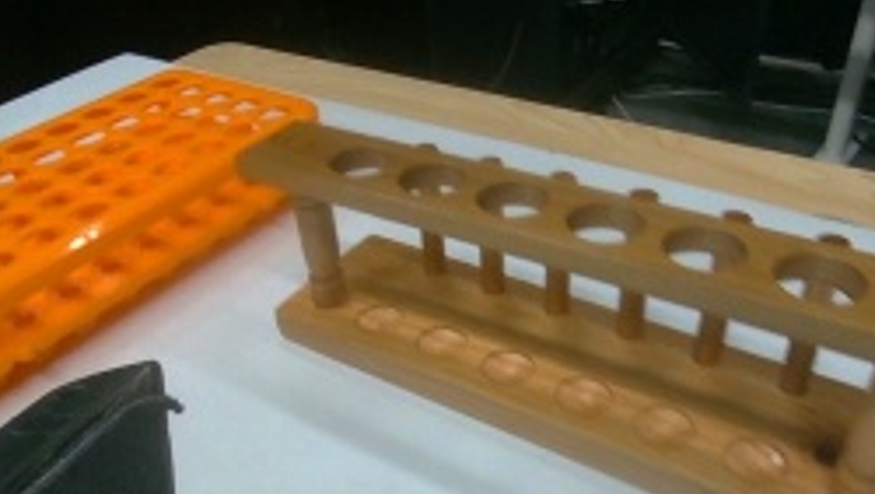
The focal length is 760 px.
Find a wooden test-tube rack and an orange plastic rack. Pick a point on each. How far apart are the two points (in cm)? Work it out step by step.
Wooden test-tube rack: at (754, 439), depth ≈ 24.7 cm
Orange plastic rack: at (19, 239), depth ≈ 31.3 cm
Gap in the image plane ≈ 28.7 cm
Depth gap = 31.3 − 24.7 = 6.6 cm
Distance = √(gap in the image plane² + depth gap²) = √(28.7² + 6.6²) = 29.4 cm
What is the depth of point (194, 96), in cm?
41.8
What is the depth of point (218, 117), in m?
0.395
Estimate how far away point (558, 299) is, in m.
0.301
